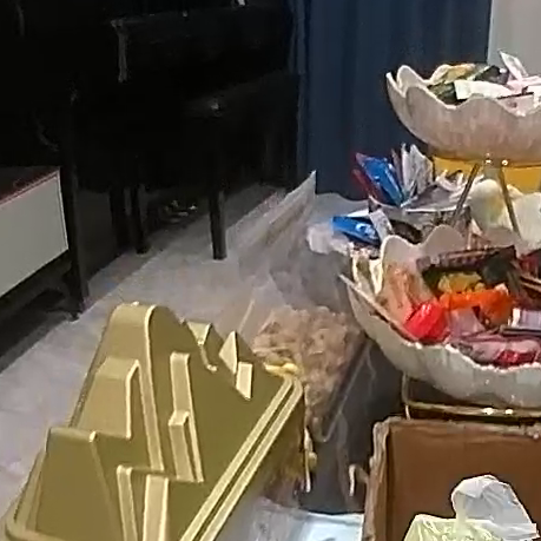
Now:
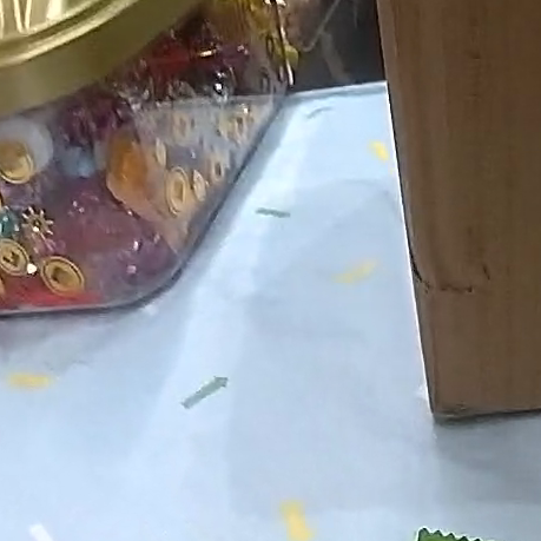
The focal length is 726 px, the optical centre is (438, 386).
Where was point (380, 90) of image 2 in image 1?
hidden
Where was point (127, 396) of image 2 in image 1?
out of view
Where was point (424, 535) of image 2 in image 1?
out of view
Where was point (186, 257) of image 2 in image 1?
out of view
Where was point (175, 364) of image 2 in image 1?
out of view
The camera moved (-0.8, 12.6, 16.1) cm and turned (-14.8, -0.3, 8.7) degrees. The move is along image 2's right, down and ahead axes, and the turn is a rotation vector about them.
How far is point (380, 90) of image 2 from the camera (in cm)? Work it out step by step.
Match in image 1: hidden, so can't triangulate
Estimated depth ~ 35.5 cm
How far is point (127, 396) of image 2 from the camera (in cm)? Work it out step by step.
Match in image 1: out of view, so can't triangulate
Estimated depth ~ 20.8 cm
